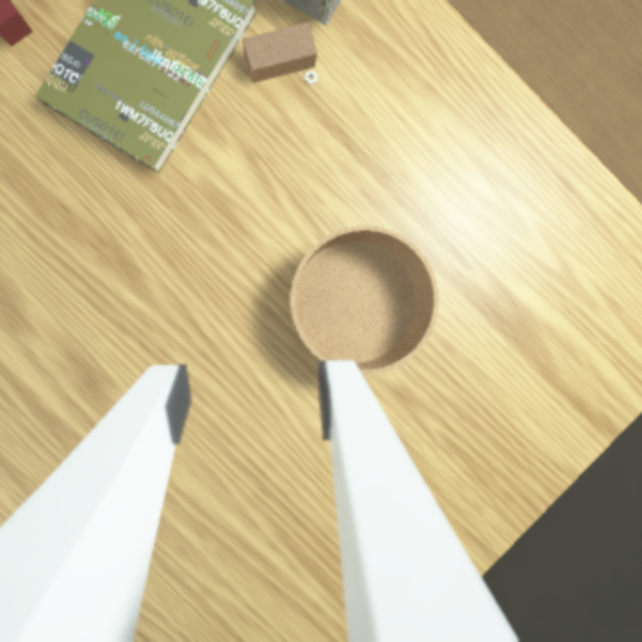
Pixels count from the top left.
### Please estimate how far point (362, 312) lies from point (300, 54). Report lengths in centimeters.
23.0 centimeters

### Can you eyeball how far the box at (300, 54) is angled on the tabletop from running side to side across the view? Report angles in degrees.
15°

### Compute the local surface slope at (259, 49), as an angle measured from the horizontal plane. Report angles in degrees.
0°

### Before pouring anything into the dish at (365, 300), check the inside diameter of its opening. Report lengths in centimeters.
11.3 centimeters

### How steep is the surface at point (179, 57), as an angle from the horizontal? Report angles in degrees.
0°

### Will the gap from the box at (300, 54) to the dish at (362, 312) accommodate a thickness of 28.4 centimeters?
no

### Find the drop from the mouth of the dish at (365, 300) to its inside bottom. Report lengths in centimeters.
5.0 centimeters

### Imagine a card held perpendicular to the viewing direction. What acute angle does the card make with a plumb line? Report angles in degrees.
84°

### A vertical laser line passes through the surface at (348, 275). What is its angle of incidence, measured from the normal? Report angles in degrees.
0°

